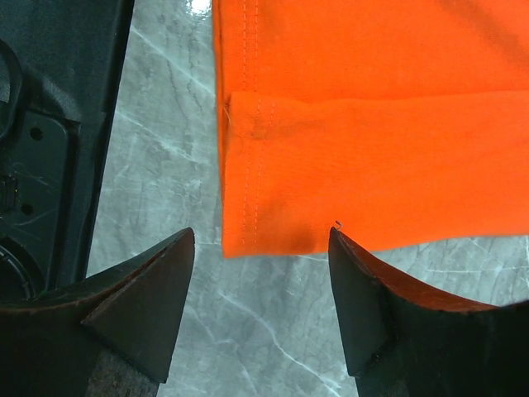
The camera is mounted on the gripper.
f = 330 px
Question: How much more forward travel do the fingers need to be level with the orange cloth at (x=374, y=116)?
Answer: 6cm.

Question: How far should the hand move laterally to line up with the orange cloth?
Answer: Best guess: 6cm right.

